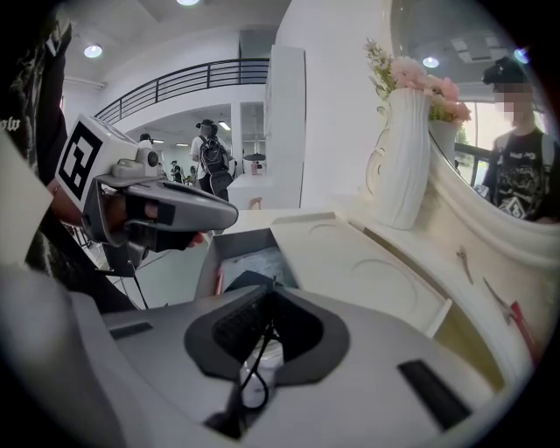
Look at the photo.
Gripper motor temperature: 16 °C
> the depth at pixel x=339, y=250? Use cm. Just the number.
16.7
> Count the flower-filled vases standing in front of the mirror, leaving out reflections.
Just one.
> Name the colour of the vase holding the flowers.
The vase is white.
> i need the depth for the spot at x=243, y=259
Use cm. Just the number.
23.1
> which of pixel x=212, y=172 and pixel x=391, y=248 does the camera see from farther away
pixel x=212, y=172
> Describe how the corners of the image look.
The corners are dark because of the round, wide-angle view of the lens.
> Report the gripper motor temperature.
The gripper motor temperature is 16 °C.
